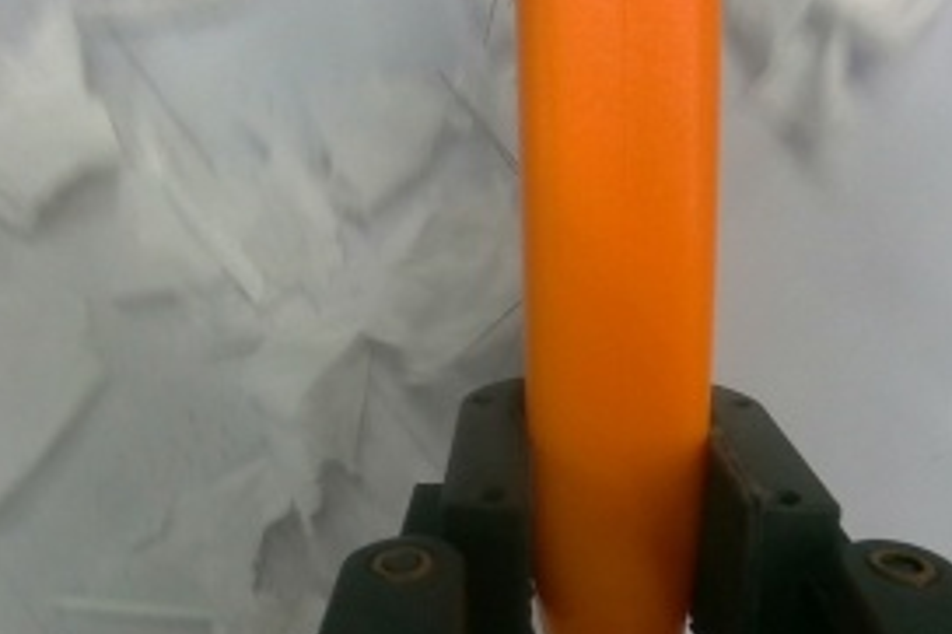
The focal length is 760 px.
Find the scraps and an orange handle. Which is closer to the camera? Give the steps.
Scraps: pixel (152, 299), depth ≈ 17.2 cm
Orange handle: pixel (621, 246), depth ≈ 8.3 cm
Compare the depths: 8.3 < 17.2
Closer: orange handle
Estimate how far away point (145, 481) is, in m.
0.17
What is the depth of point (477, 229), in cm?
18.0
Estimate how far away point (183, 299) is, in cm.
17.1
